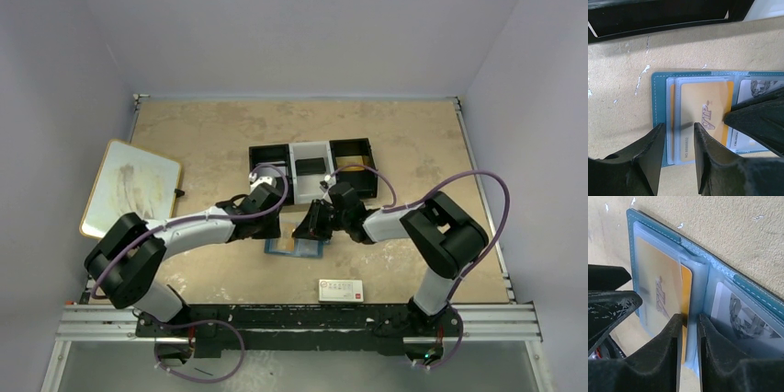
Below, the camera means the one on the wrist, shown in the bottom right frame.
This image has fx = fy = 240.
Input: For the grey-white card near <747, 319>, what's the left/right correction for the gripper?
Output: Right: 2.8 centimeters.
